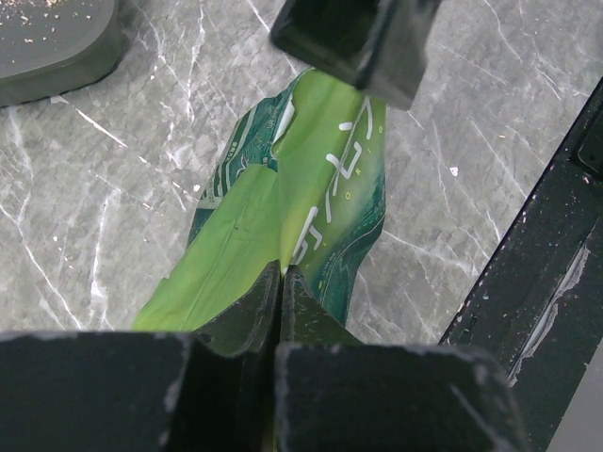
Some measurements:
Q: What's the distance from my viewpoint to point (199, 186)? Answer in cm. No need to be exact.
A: 33
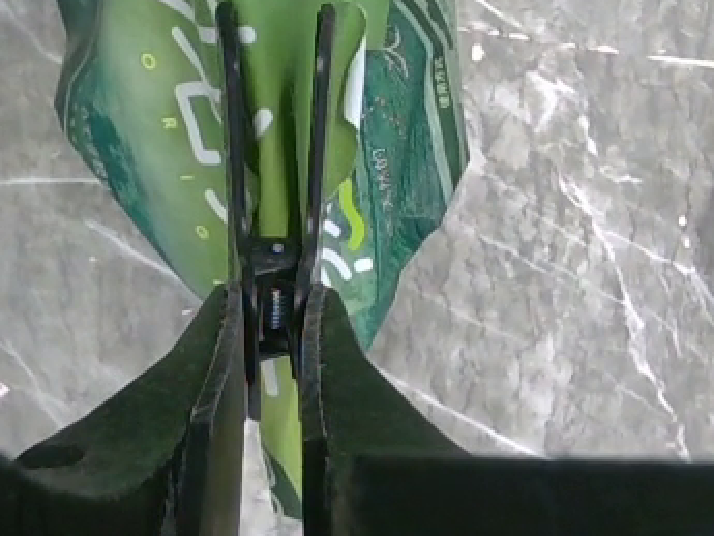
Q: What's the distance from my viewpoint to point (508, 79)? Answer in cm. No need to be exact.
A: 34
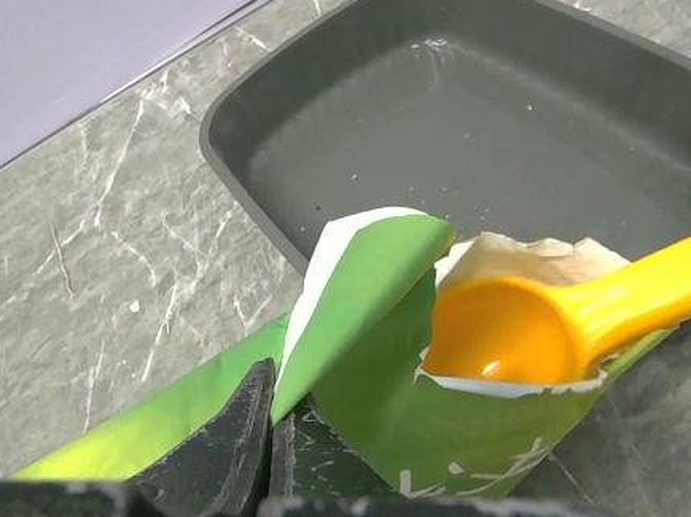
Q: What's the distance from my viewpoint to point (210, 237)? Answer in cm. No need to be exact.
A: 50
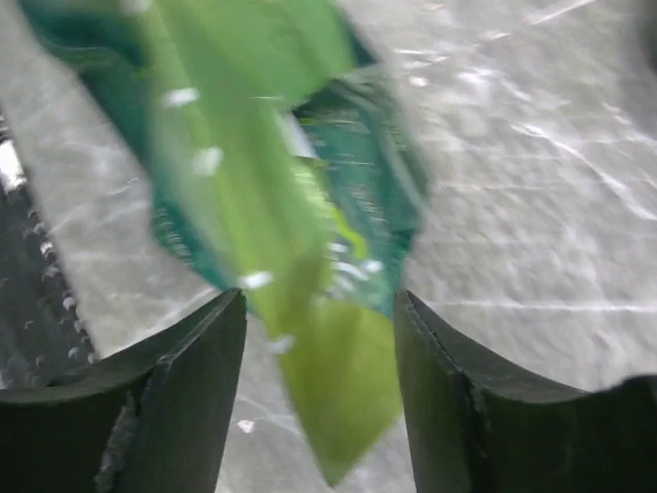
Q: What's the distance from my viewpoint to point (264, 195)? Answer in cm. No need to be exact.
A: 12
